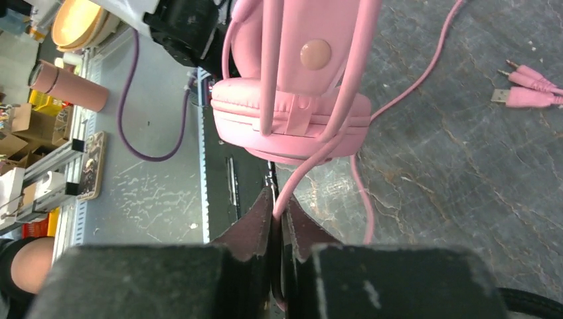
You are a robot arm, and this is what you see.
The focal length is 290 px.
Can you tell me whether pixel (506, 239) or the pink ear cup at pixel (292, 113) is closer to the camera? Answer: the pink ear cup at pixel (292, 113)
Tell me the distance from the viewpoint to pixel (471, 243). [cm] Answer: 25.3 cm
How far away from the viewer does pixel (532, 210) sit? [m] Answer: 0.237 m
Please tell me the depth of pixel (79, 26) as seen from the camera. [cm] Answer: 73.3 cm
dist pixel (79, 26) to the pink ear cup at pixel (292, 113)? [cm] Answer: 85.7 cm
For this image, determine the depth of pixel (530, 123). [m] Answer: 0.251 m
